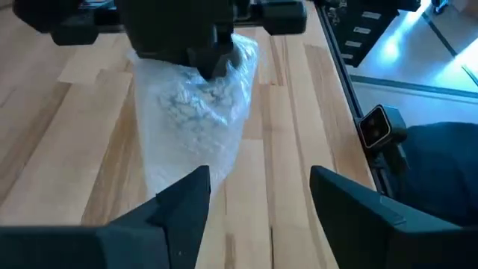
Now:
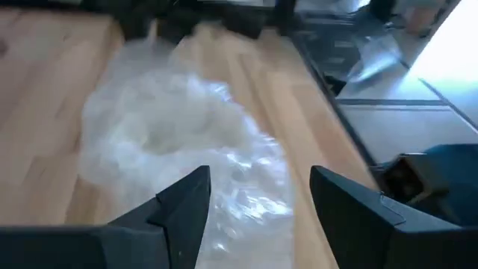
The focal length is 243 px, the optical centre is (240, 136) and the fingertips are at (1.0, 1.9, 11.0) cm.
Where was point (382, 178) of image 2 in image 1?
[359, 125]
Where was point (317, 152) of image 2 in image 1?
[316, 109]
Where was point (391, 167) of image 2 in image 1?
[368, 115]
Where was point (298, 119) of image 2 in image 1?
[305, 73]
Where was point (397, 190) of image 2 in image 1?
[366, 134]
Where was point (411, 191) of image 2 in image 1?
[377, 135]
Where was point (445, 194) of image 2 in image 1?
[403, 139]
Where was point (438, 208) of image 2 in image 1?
[397, 151]
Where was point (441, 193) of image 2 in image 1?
[400, 137]
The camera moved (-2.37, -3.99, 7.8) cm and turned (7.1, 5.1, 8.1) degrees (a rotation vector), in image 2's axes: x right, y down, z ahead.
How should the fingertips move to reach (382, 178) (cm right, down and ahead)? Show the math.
Same point in image 1: (359, 125)
Lens distortion: small
With the camera's turn undone = (359, 125) rotated by (-7.1, -5.1, -8.1) degrees = (333, 140)
Parallax in x = 333 - 382 = -49 px
Pixels from centre = 333 - 240 = 93 px
Depth = (focal length * move right - pixels from centre * move ahead) / parallax = (243 * (-2.37) - 93 * 7.8) / (-49) = (-575.91 - 725.4) / (-49) = -1301.31 / (-49) = 26.6 cm
Right of the camera ≈ 15.7 cm
Down from the camera ≈ 4.7 cm
Offset = (right, down, depth) - fingertips = (15.7, 4.7, 26.6) - (1.0, 1.9, 11.0) = (14.7, 2.8, 15.6) cm
Between the fingers? no
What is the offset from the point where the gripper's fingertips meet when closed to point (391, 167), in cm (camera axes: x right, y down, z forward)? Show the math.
Same point in image 1: (368, 115)
Lens distortion: small
With the camera's turn undone = (368, 115) rotated by (-7.1, -5.1, -8.1) degrees = (339, 130)
Parallax in x = 339 - 391 = -52 px
Pixels from centre = 339 - 240 = 99 px
Depth = (focal length * move right - pixels from centre * move ahead) / parallax = (243 * (-2.37) - 99 * 7.8) / (-52) = (-575.91 - 772.2) / (-52) = -1348.11 / (-52) = 25.9 cm
Right of the camera = (x - centre x) * depth / focal length = (391 - 240) * 25.9 / 243 = 16.1 cm
Down from the camera = (y - centre y) * depth / focal length = (167 - 136) * 25.9 / 243 = 3.3 cm
Offset = (right, down, depth) - fingertips = (16.1, 3.3, 25.9) - (1.0, 1.9, 11.0) = (15.1, 1.4, 14.9) cm
Between the fingers? no
